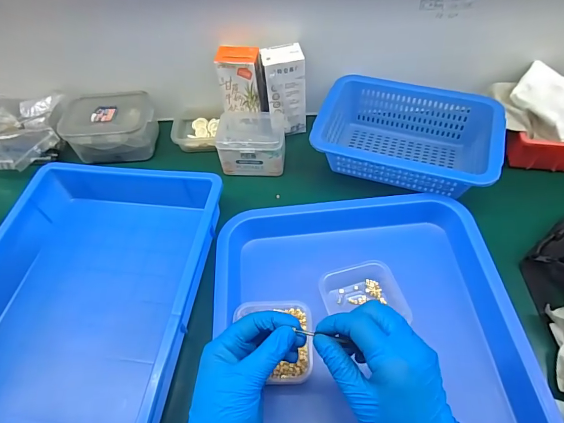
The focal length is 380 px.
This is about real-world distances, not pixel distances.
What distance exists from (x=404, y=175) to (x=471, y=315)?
184mm

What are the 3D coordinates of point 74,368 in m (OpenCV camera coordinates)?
(-0.219, 0.166, 0.403)

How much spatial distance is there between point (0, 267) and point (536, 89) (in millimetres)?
711

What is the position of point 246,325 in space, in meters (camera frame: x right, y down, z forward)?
(-0.029, 0.091, 0.307)

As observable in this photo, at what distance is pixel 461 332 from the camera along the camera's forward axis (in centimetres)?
40.8

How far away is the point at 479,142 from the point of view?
508mm

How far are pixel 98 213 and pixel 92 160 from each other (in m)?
0.104

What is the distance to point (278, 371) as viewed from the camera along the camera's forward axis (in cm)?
37.7

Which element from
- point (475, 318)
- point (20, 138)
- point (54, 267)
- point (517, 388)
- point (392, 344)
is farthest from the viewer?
point (20, 138)

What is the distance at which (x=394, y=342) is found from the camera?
0.866 ft

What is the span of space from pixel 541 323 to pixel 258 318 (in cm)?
31.0

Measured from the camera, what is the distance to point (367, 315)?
0.283m

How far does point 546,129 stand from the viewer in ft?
1.665

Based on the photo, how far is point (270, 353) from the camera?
0.941 ft

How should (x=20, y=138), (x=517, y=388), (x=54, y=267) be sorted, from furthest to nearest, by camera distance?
(x=20, y=138) > (x=54, y=267) > (x=517, y=388)

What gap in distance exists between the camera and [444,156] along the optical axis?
0.548 metres

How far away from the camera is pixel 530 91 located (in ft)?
1.696

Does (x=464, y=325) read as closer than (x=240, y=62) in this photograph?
Yes

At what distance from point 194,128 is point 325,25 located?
249mm

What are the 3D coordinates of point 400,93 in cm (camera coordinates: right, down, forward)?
(17.1, -17.0, 55.2)

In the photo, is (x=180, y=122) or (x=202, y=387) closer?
(x=202, y=387)

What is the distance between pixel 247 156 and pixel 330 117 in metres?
0.124
